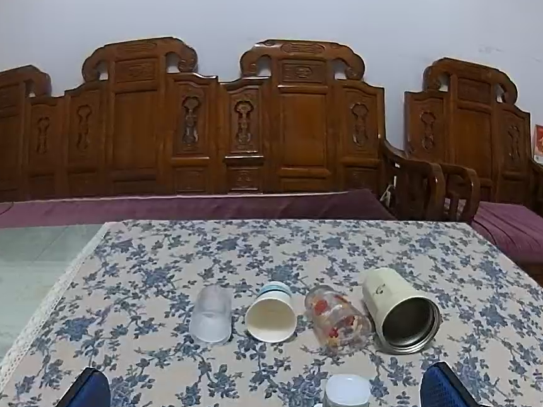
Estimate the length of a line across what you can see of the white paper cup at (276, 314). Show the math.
Real span ≈ 7.0 cm
Edge pixels: (254, 301), (296, 327)
Span in the image = √((296 − 254)² + (327 − 301)²) = 49 px
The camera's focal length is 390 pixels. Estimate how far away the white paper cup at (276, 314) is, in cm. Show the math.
Depth = focal length × real span ÷ span in the image = 390 × 7.0 ÷ 49 = 55.7 cm
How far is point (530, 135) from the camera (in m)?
1.559
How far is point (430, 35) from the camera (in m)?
1.451
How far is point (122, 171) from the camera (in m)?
1.581
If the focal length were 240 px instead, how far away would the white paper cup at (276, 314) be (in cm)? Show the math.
Depth = focal length × real span ÷ span in the image = 240 × 7.0 ÷ 49 = 34.3 cm
